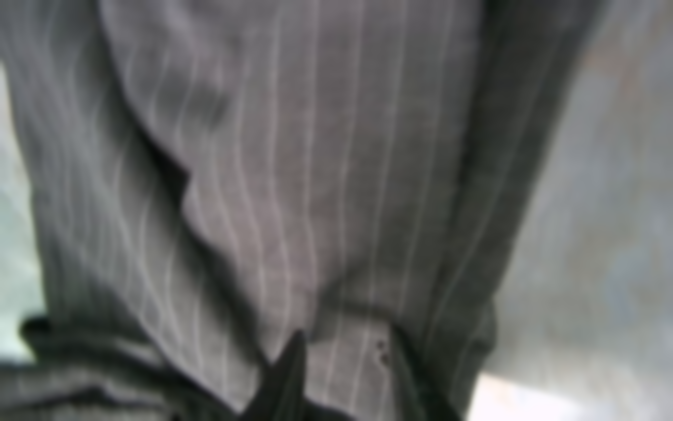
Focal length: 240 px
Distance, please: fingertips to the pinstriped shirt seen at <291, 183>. 0.062m
